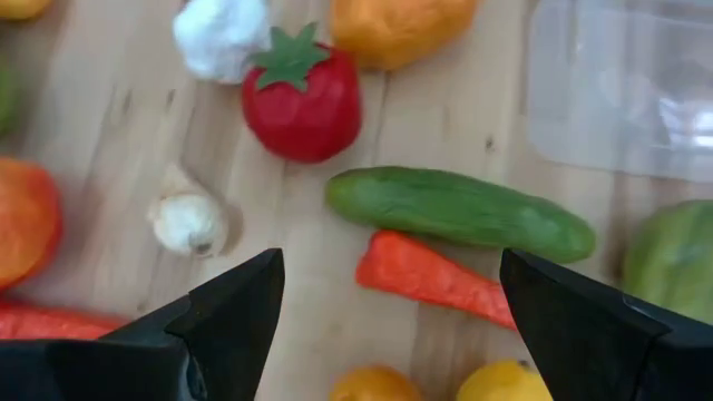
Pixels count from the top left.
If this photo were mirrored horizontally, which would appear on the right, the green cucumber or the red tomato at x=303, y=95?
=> the red tomato
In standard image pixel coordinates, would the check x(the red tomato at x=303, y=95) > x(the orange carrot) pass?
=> no
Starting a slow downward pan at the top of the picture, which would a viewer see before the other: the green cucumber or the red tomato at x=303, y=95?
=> the red tomato
